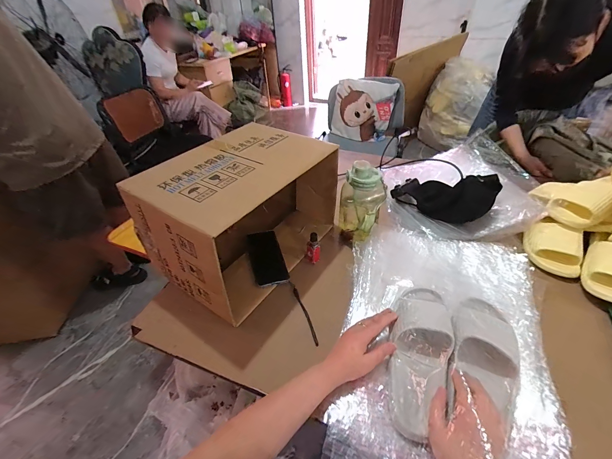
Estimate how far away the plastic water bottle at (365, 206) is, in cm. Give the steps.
Edge pixels: (372, 165), (346, 239)
Physical size parallel to the image plane ≈ 19.8 cm
Apparent size = sqrt((372 - 346)^2 + (239 - 165)^2) = 78 px
Focal length ≈ 290 px
Distance from the camera = focal length * physical size / apparent size = 290 * 19.8 / 78 = 73.6 cm
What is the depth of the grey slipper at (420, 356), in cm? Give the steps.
Edge pixels: (429, 289), (407, 439)
Physical size parallel to the image plane ≈ 25.7 cm
Apparent size = sqrt((429 - 407)^2 + (439 - 289)^2) = 152 px
Distance from the camera = focal length * physical size / apparent size = 290 * 25.7 / 152 = 49.0 cm
